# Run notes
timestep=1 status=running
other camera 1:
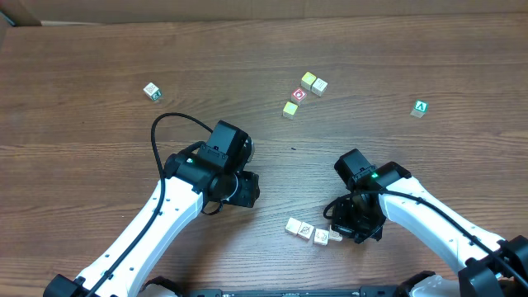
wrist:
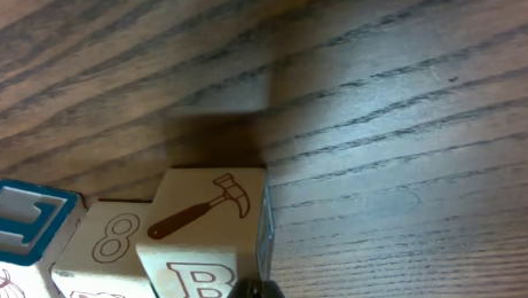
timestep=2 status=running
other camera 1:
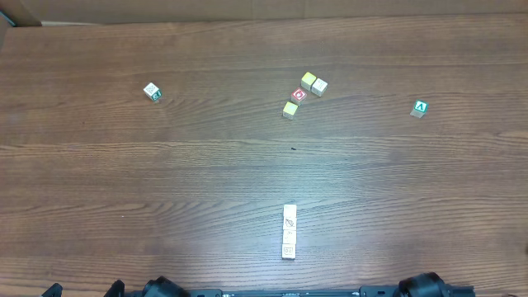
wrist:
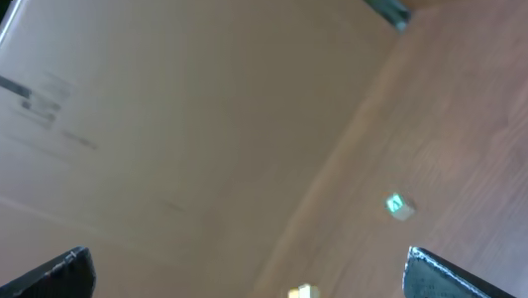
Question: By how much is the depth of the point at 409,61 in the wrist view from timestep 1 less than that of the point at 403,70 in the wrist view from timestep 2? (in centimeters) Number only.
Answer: 67.1

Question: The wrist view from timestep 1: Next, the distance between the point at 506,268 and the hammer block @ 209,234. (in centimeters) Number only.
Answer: 10.1

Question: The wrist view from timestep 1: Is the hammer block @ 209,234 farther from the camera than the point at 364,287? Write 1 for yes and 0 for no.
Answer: 0

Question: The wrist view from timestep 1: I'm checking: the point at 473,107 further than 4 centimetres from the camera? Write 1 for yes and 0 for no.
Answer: 1

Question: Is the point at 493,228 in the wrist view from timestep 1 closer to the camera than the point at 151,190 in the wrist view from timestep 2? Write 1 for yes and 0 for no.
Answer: 1

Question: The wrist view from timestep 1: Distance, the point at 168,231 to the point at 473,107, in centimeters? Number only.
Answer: 8.0

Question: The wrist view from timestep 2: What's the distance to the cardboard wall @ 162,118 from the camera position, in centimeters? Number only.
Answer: 72.0

